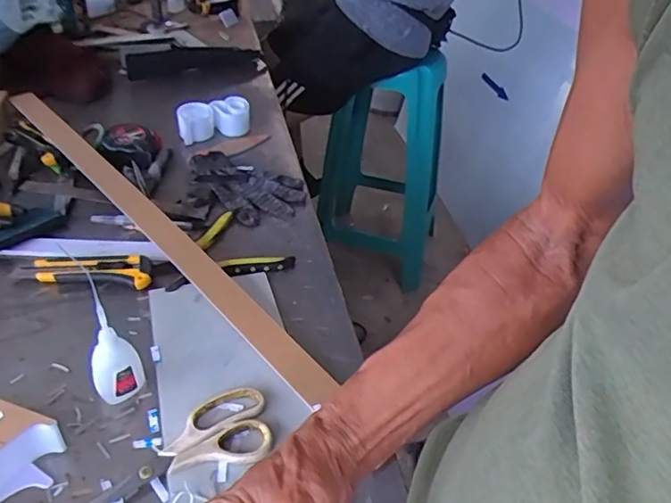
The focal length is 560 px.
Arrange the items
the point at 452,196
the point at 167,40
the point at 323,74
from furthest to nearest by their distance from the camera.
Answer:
the point at 452,196 > the point at 323,74 > the point at 167,40

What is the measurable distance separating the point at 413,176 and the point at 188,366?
1.266m

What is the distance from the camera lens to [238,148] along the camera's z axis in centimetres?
93.9

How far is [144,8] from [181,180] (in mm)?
732

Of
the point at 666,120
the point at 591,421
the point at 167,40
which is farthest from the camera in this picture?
the point at 167,40

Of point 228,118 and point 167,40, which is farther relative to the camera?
point 167,40

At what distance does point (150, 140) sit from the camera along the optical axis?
2.848ft

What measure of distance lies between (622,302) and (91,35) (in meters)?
1.235

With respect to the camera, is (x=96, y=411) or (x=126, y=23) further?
(x=126, y=23)

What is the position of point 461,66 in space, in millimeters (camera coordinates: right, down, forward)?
(387, -567, 1720)

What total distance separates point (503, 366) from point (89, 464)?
358mm

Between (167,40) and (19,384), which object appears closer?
(19,384)

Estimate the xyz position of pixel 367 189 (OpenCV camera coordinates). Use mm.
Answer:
(118, -232, 2099)

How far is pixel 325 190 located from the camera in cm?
191.0

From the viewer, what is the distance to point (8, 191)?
2.601 ft

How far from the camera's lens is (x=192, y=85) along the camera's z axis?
116.4 cm

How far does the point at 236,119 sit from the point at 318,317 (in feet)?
1.541

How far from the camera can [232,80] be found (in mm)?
1206

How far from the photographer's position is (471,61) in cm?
173.2

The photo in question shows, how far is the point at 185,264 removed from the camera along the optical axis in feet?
2.203

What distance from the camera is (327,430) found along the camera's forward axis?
340 millimetres

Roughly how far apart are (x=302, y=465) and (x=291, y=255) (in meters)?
0.425

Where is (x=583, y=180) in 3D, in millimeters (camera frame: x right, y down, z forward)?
(145, -42, 330)
